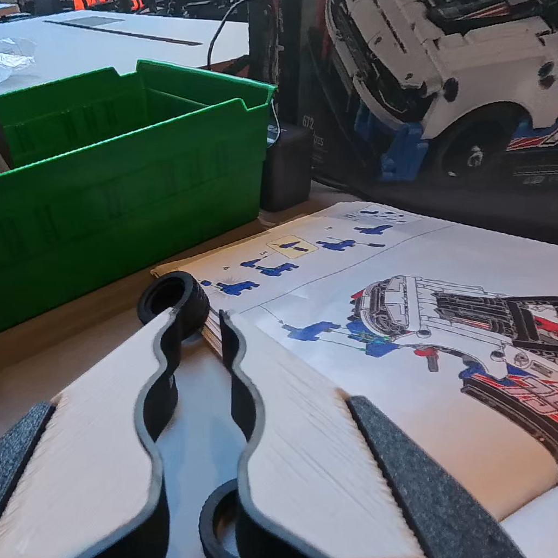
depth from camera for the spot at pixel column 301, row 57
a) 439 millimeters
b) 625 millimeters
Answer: a)
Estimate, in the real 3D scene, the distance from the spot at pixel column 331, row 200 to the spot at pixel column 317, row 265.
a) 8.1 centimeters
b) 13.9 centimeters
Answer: b)
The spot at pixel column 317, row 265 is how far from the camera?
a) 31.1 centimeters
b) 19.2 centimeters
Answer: a)
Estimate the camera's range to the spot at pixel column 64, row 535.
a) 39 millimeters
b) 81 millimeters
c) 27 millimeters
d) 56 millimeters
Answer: d)
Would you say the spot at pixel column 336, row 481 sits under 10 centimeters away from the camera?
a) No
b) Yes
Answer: b)
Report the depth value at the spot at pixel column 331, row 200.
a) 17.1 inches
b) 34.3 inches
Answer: a)
